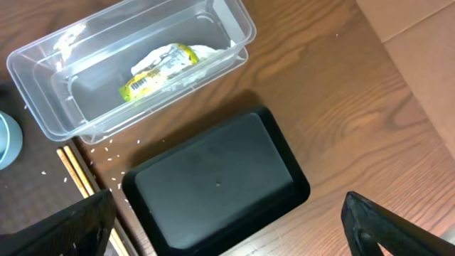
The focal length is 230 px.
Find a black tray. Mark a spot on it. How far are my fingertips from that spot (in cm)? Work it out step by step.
Where the fingertips would meet: pixel (224, 211), depth ~ 9.5 cm
Black tray: pixel (214, 189), depth ~ 40.6 cm
Ahead = object depth - fingertip depth = 40.6 - 9.5 = 31.1 cm
Right of the fingertips ~ -1.9 cm
Down from the fingertips ~ 7.5 cm
Straight-line distance = sqrt(ahead**2 + right**2 + down**2) = sqrt(31.1**2 + (-1.9)**2 + 7.5**2) = 32.0 cm
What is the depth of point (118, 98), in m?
0.400
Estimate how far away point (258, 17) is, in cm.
44.8
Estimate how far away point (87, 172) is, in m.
0.382
